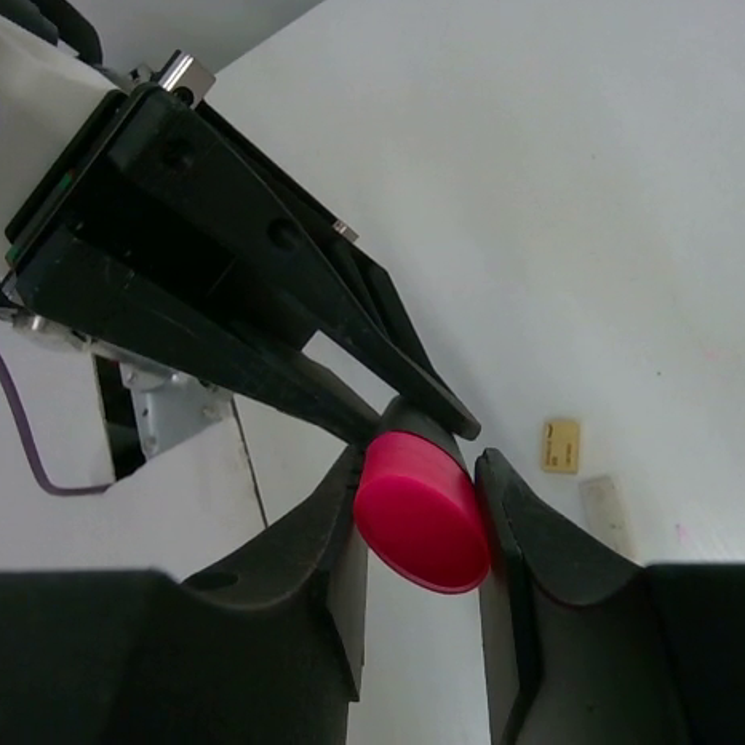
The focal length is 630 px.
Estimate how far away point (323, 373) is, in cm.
19.5
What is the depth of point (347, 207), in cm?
53.3
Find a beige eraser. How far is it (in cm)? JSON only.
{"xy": [560, 445], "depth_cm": 40.1}
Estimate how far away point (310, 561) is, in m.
0.08
